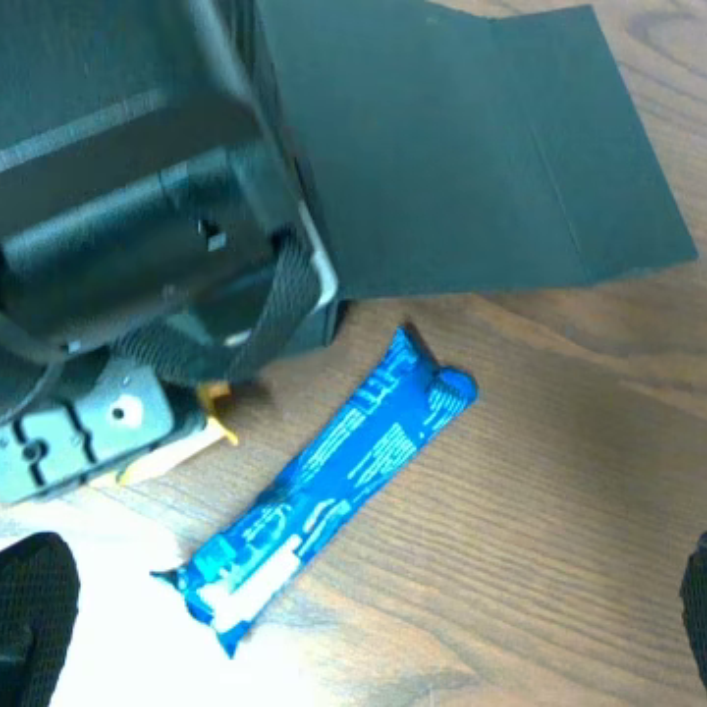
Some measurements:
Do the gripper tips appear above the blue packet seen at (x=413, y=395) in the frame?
No.
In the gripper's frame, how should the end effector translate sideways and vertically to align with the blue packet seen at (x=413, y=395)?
Right 2.0 cm / down 8.3 cm.
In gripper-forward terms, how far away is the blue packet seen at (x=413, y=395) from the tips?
Approx. 21.2 cm.
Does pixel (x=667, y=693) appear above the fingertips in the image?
No.
